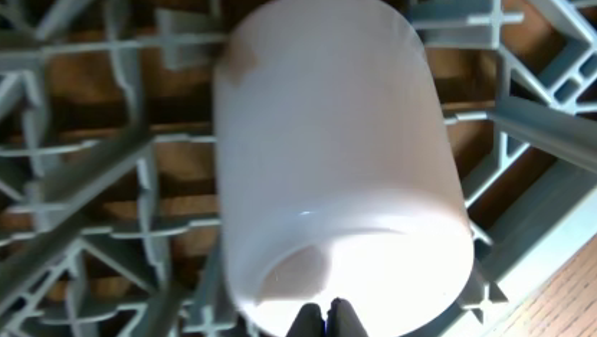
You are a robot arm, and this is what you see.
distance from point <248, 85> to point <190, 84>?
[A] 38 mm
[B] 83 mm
B
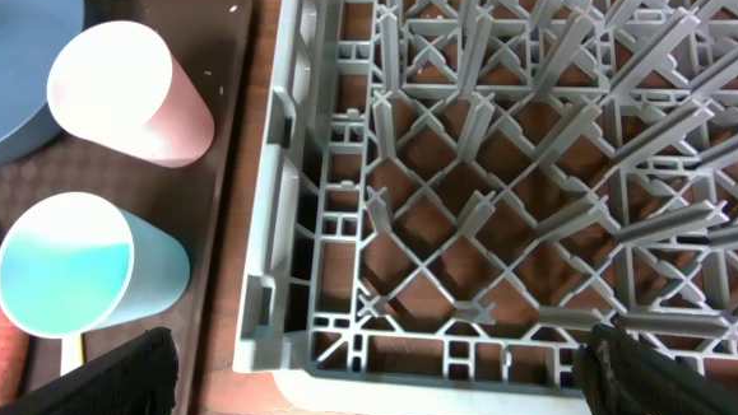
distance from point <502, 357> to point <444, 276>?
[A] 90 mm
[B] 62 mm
B
